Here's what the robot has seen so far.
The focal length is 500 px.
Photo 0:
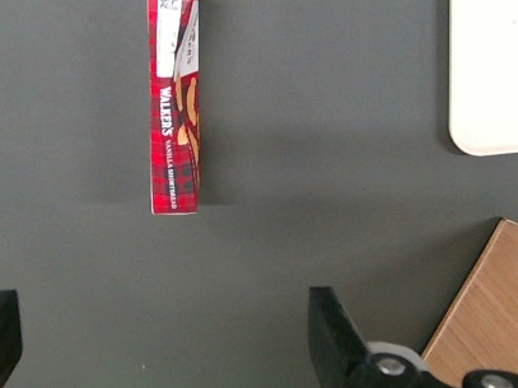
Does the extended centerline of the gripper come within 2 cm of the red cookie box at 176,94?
Nope.
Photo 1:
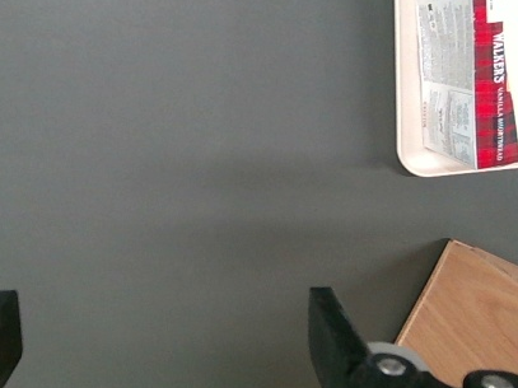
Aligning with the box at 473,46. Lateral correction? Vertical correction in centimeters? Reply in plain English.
Slide 25.1 cm right and 8.3 cm up.
